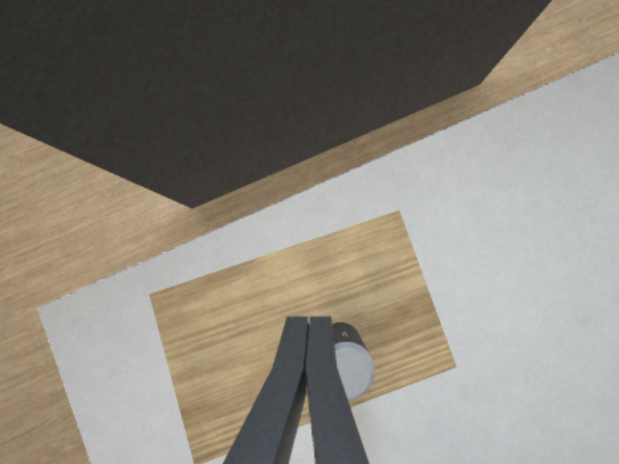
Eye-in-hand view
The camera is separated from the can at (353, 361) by 0.340 m.
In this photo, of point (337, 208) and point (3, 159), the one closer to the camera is point (337, 208).
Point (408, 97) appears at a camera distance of 1.214 m.
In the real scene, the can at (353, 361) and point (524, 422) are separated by 0.290 m, point to point.
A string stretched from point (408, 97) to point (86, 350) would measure 1.148 m.
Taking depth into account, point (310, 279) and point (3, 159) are 1.564 m apart.
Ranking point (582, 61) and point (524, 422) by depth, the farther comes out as point (582, 61).
